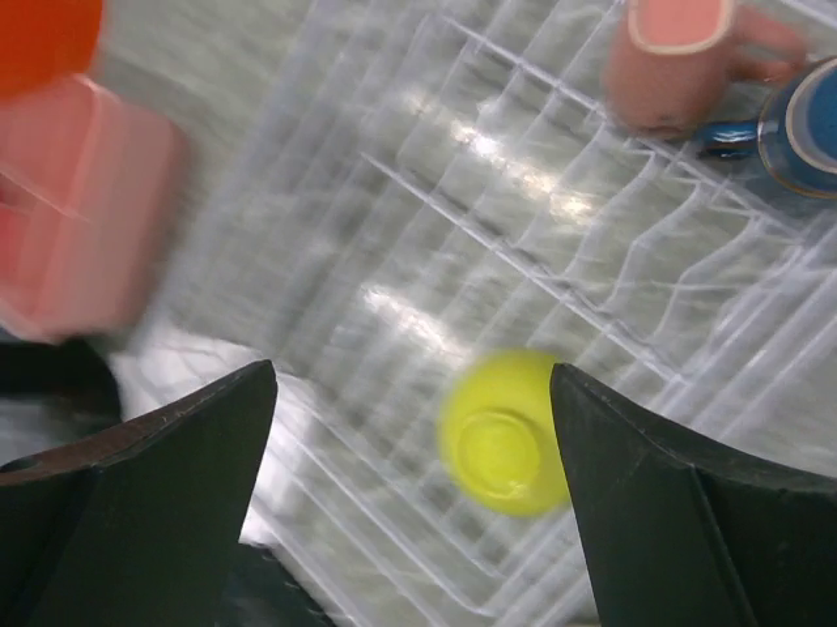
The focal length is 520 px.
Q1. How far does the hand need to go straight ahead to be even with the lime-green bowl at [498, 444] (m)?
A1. approx. 0.051 metres

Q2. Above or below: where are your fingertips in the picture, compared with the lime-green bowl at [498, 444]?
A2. above

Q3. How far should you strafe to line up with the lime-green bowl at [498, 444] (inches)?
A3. right by 1.8 inches

